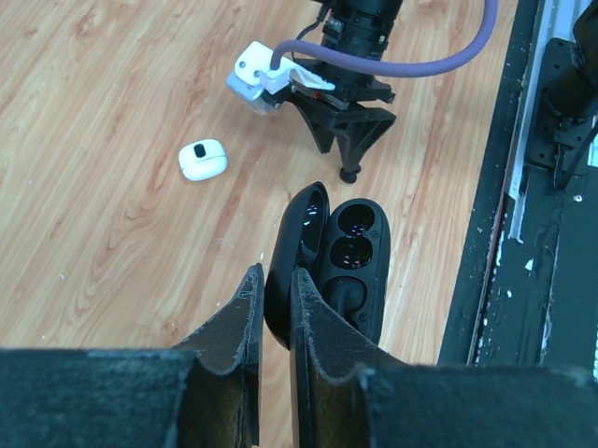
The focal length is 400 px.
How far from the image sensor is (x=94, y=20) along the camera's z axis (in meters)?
0.541

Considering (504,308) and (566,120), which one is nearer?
(504,308)

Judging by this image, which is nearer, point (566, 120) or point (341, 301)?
point (341, 301)

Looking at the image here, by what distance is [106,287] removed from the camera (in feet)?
1.404

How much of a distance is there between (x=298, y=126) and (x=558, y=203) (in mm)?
323

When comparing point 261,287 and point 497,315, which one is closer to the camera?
point 261,287

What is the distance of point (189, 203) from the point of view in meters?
0.464

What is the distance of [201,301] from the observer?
429 millimetres

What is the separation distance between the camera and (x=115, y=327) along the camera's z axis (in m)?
0.415

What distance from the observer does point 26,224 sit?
17.50 inches

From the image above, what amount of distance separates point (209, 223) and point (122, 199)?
0.107m

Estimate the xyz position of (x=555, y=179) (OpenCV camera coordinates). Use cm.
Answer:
(30.7, -5.3, 49.4)

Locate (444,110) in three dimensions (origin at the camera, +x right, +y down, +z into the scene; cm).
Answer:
(18.5, -14.5, 52.4)

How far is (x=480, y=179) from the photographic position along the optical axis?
1.637 ft

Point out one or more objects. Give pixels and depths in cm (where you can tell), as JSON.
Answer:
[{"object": "black clamshell charging case", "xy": [348, 247], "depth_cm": 15.4}, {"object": "purple cable", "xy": [441, 64]}]

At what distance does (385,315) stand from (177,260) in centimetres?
23.4

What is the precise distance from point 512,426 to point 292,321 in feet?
0.303

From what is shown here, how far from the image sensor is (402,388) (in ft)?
0.113
